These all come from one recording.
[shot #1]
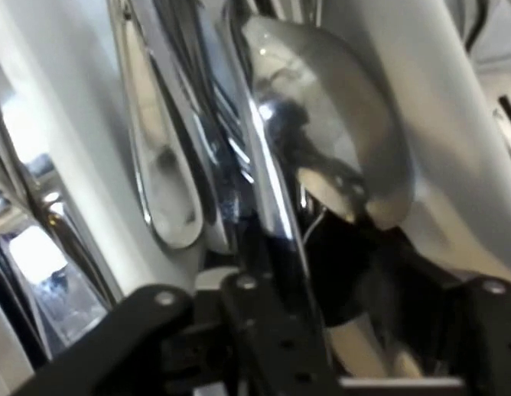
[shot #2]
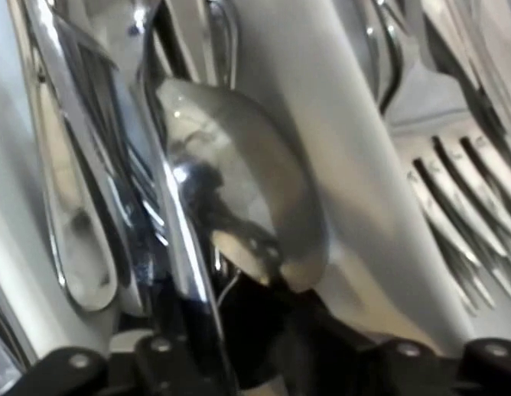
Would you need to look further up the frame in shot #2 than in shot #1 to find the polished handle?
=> No
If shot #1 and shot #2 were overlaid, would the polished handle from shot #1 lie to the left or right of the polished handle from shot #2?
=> Right
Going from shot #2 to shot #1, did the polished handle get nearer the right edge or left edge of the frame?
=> Right edge
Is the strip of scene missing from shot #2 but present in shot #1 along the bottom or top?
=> Bottom
